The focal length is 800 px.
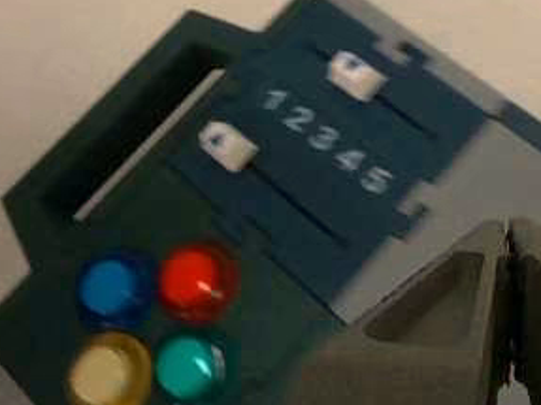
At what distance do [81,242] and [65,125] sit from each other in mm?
147

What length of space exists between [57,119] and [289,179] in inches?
8.04

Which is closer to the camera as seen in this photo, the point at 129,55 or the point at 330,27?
the point at 330,27

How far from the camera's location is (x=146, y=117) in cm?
38.3

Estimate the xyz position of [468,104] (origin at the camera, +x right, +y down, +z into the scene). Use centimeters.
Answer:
(8.0, -3.9, 31.7)

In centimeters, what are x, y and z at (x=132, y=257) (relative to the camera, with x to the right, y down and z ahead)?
(-5.2, 2.1, 34.5)

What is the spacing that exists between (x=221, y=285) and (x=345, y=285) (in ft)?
0.16

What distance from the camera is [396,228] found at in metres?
0.31

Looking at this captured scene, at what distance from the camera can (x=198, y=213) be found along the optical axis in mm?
344

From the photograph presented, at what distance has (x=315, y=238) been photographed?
32.3 centimetres

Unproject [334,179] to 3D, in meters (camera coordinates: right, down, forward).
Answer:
(0.027, -0.009, 0.327)

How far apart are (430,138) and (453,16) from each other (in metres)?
0.14

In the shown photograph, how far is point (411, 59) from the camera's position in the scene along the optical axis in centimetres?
33.2

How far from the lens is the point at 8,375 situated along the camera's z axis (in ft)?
1.15

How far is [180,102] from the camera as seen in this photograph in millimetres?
391

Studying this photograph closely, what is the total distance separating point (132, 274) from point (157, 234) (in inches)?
0.75

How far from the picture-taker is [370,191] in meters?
0.32

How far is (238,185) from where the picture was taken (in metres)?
0.34

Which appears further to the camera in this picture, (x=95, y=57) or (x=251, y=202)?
(x=95, y=57)

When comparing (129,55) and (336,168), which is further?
(129,55)
